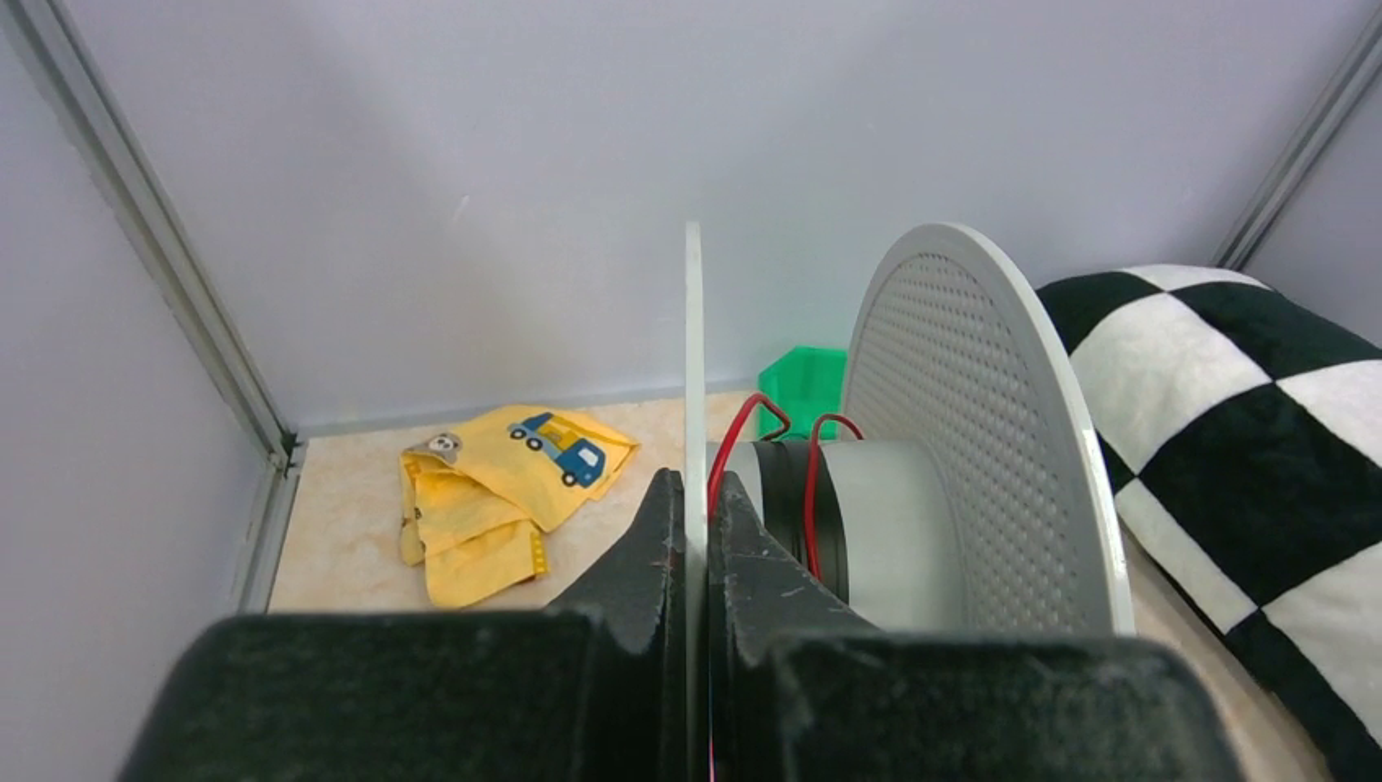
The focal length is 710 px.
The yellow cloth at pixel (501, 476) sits 707 mm from the camera.
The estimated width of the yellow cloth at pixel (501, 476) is 259 mm.
